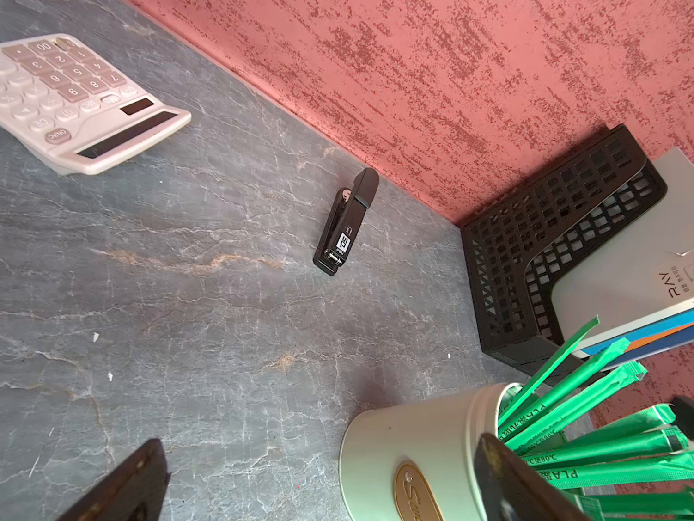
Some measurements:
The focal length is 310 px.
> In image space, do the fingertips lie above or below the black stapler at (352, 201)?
The fingertips appear below the black stapler at (352, 201) in the image.
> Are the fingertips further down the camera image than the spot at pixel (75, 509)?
No.
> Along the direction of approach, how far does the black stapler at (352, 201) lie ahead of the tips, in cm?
About 32.7 centimetres, forward only.
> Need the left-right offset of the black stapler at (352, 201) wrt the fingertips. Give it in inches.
For the black stapler at (352, 201): 1.6 inches to the right.
